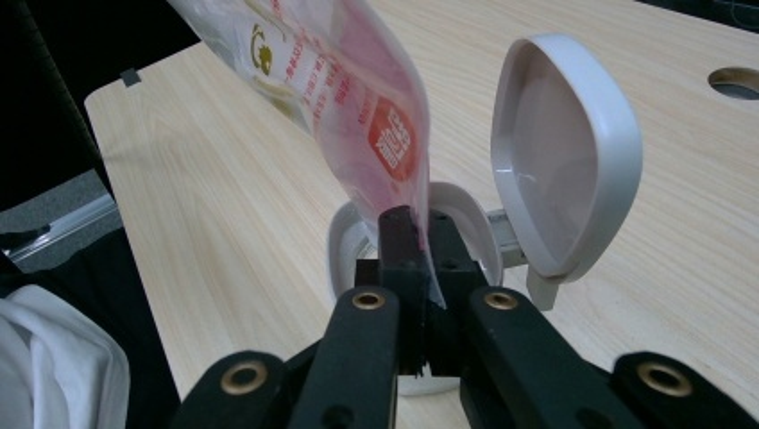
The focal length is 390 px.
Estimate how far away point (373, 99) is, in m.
0.114
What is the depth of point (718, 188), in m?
0.283
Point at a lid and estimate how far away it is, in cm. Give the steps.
Position in the image: (564, 138)
Edge pixels: (537, 36), (594, 263)
Size in the image = √((594 − 537)² + (263 − 36)²) = 234 px
Actual size ≈ 7.2 cm
Depth = focal length × actual size ÷ size in the image = 390 × 7.2 ÷ 234 = 12.0 cm
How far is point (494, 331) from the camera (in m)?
0.063
